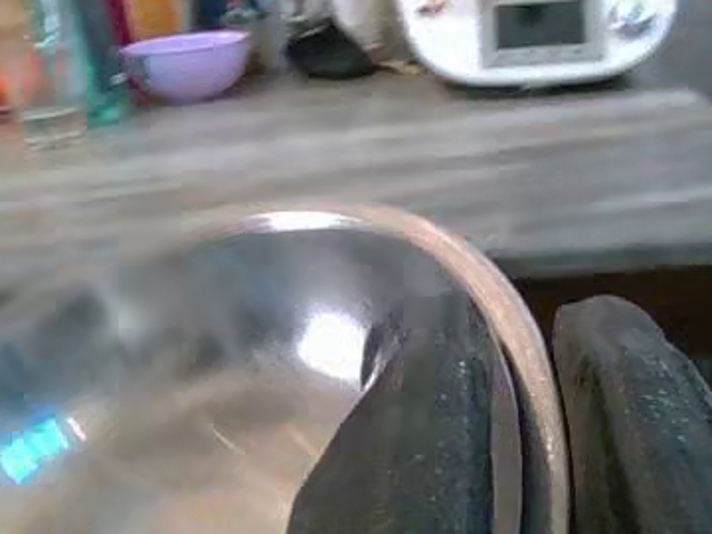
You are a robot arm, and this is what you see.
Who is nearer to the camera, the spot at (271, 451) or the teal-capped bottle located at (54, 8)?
The spot at (271, 451)

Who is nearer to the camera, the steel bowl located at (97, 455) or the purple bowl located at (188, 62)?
The steel bowl

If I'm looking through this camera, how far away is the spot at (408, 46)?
About 101.8 cm

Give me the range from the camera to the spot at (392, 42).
About 101.8 cm

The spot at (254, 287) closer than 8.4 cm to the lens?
No

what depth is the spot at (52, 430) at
About 19.0 cm

